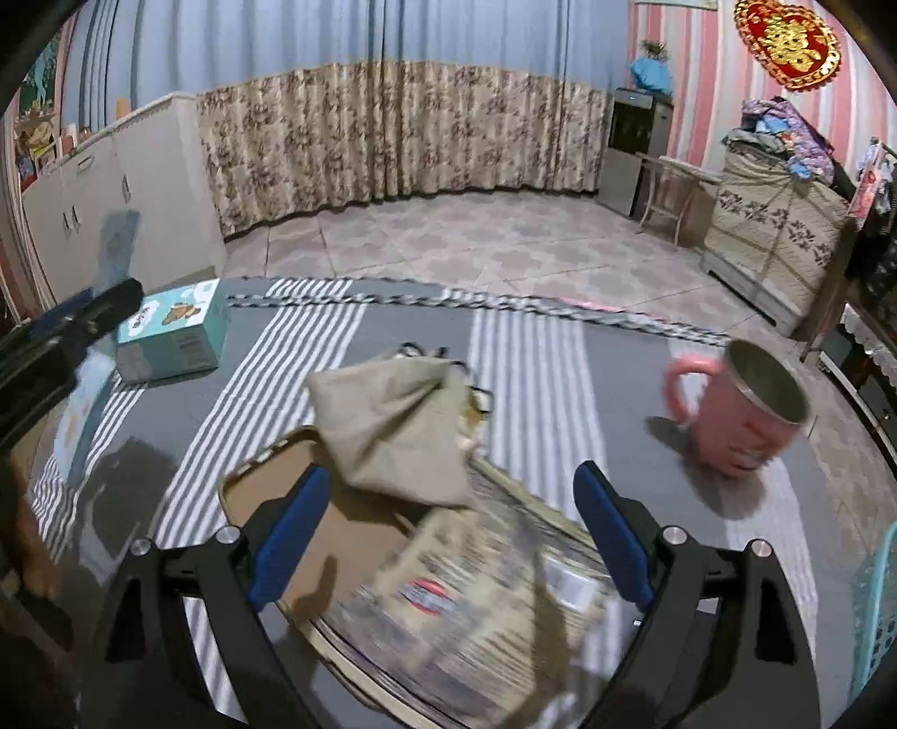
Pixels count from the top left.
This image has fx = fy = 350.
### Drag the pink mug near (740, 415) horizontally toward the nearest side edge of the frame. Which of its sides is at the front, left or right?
right

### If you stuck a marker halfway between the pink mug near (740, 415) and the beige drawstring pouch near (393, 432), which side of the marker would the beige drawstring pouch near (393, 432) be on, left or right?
left

